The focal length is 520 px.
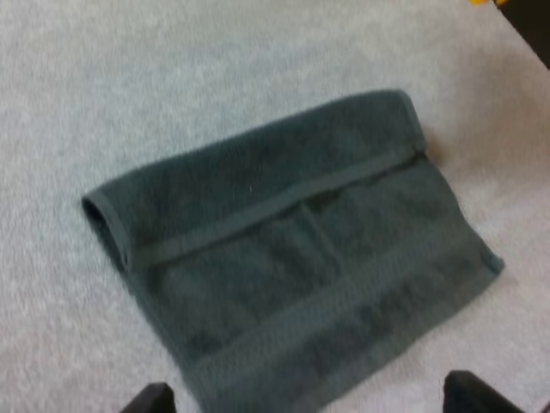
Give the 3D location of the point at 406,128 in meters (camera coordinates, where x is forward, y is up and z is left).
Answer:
(0.440, 0.073, -0.101)

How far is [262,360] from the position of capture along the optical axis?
333 mm

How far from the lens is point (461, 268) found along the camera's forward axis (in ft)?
1.371

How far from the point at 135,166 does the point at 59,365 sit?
0.124 metres

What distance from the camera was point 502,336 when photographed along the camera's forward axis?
16.06 inches

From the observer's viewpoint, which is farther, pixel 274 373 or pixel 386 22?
pixel 386 22

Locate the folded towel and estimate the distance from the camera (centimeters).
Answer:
(292, 249), 36.5 centimeters

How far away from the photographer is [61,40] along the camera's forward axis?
33.7 centimetres

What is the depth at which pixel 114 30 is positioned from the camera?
355 mm

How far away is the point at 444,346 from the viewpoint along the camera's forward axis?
38.7cm

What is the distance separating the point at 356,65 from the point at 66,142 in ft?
0.785

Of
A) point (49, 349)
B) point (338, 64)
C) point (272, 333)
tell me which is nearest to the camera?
point (49, 349)

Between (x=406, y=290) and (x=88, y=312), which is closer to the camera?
(x=88, y=312)

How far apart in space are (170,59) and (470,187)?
10.55 inches

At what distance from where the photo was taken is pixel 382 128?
16.86 inches

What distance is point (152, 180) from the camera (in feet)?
1.087

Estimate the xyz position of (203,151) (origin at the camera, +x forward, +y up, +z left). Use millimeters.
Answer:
(352, 43, 56)

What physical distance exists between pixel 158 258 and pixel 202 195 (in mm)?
51
